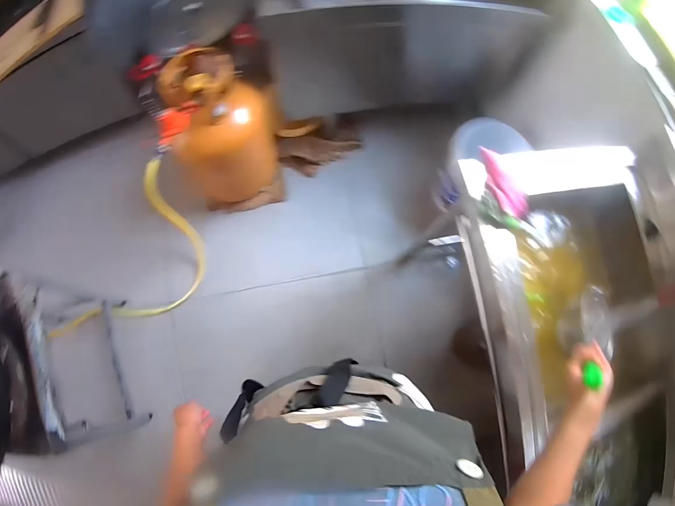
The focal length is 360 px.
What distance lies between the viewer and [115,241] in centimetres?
124.2

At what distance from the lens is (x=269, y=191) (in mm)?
1332

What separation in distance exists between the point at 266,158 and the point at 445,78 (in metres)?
0.96

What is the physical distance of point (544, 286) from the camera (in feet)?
2.51

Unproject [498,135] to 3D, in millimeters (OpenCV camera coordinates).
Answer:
(552, -410, 1110)

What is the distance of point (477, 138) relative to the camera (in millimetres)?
1113

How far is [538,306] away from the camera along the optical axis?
0.74 m

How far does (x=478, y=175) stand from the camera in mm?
634

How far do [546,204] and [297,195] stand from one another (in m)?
0.92

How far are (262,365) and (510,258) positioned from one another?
3.212ft

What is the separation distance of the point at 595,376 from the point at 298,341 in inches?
42.09

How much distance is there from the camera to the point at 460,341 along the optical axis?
127.0cm

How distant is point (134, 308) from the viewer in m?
1.25

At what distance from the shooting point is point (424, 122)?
1.72 metres

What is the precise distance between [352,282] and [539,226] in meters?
0.73

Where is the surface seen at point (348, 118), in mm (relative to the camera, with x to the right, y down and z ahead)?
(42, -555, 1421)

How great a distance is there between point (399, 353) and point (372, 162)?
79.0 centimetres

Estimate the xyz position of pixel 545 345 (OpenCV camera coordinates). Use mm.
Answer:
(452, 200, 672)
